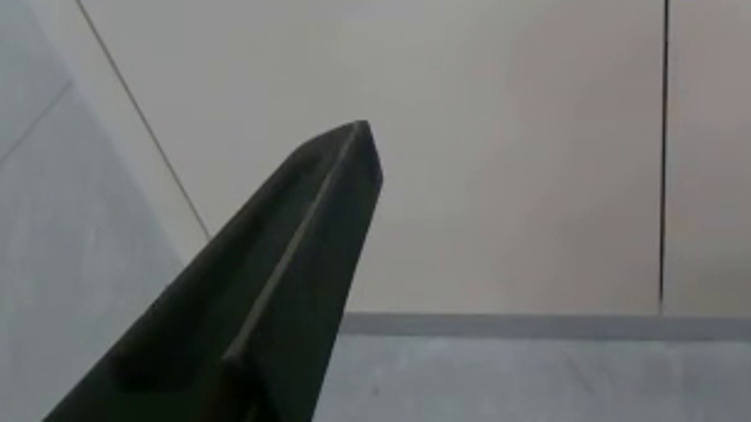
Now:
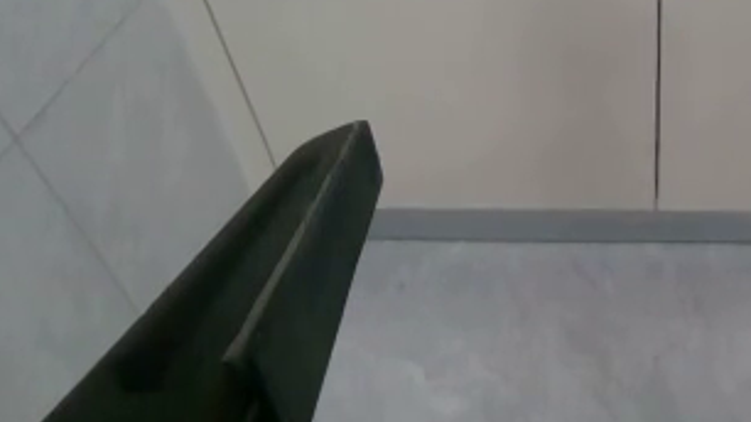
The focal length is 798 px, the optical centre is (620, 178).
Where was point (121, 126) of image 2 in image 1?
[19, 266]
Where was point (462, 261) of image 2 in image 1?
[443, 362]
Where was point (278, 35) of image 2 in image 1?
[217, 140]
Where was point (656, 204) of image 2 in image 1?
[661, 309]
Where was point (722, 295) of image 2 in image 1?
[735, 406]
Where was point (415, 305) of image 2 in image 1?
[389, 417]
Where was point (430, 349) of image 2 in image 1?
out of view
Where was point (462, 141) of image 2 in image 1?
[437, 248]
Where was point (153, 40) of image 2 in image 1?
[64, 153]
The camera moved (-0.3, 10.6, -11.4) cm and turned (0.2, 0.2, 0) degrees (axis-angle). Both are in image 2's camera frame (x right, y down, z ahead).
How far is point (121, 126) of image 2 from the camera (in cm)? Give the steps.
Match in image 1: (19, 266)
Lens distortion: too large to triangulate
Estimated depth: about 65.4 cm
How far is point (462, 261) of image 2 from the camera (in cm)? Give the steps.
Match in image 1: (443, 362)
Lens distortion: small
With the camera's turn undone = (443, 362) rotated by (-0.2, -0.2, 0) degrees = (440, 365)
Shift in y = 365 - 261 = 104 px
Pixels from centre = 365 - 178 = 187 px
Depth = (focal length * move down - pixels from centre * move ahead) / shift = (798 * 10.6 - 187 * (-11.4)) / 104 = (8458.8 - (-2131.8)) / 104 = 10590.6 / 104 = 101.8 cm
